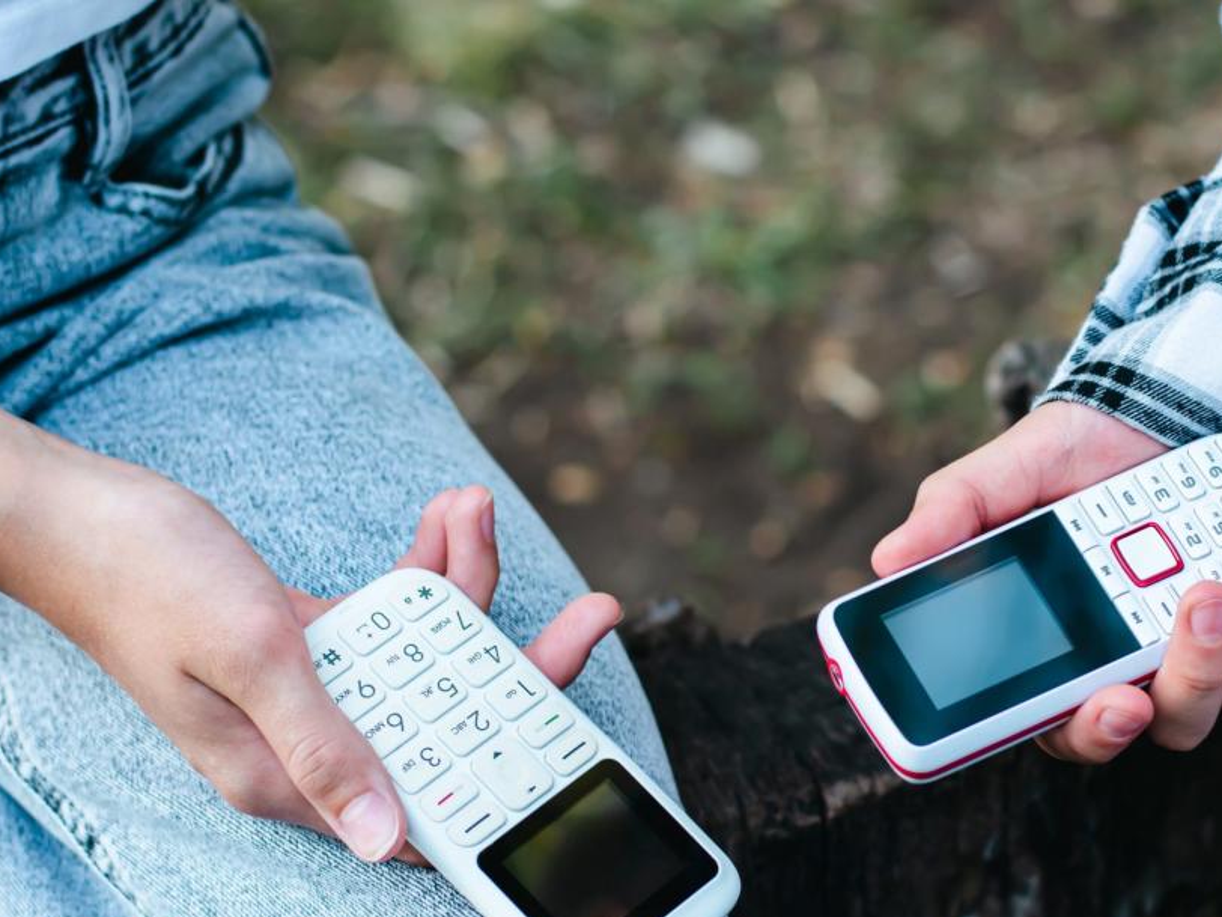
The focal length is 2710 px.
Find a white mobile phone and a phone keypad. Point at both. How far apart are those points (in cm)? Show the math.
White mobile phone: pixel (1049, 603), depth: about 66.2 cm
Phone keypad: pixel (452, 706), depth: about 64.5 cm
Offset in the image plane: about 14.6 cm
Depth offset = 66.2 - 64.5 = 1.7 cm
Distance = sqrt(offset in the image plane^2 + depth offset^2) = sqrt(14.6^2 + 1.7^2) = 14.7 cm
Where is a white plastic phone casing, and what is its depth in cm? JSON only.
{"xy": [1114, 672], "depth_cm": 65.1}
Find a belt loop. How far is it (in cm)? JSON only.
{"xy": [107, 106], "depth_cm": 68.2}
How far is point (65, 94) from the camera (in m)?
0.677
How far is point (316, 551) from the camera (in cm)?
66.8
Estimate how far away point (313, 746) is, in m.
0.600
